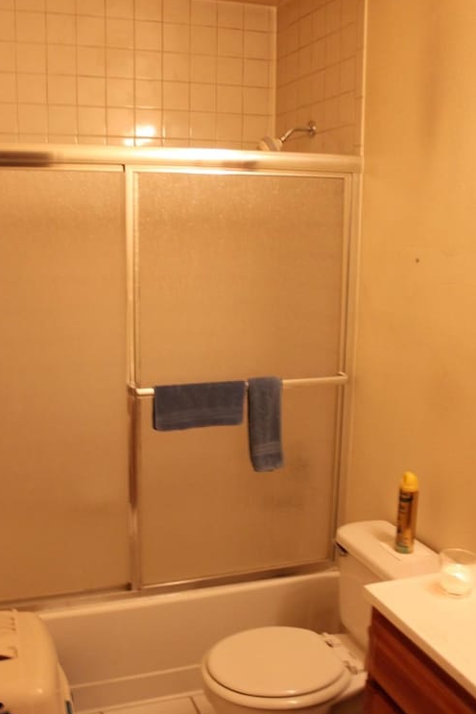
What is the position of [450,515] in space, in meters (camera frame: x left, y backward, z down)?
(-0.57, -1.94, 0.43)

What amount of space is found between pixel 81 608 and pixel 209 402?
769 mm

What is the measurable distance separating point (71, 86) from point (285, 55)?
83 cm

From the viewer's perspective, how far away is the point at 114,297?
2.13m

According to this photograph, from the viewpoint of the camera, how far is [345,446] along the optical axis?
2.46 meters

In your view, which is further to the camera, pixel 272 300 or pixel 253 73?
pixel 253 73

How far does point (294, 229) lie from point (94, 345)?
735 millimetres

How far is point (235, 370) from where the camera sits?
2.29 metres

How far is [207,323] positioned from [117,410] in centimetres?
39

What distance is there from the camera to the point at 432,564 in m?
1.90

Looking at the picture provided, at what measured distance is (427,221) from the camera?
2021mm

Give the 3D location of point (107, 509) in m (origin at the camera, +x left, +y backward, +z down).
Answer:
(0.41, -2.24, 0.48)

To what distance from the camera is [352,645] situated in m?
2.04

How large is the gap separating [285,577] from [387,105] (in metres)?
1.58

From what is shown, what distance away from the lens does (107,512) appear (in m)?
2.25

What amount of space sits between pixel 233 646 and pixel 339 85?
180cm

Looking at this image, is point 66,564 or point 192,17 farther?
point 192,17

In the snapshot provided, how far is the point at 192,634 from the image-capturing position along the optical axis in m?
2.35

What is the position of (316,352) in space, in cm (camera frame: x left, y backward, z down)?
(-26, -239, -1)

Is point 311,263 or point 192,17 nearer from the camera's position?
point 311,263

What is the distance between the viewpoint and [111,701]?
7.41 ft
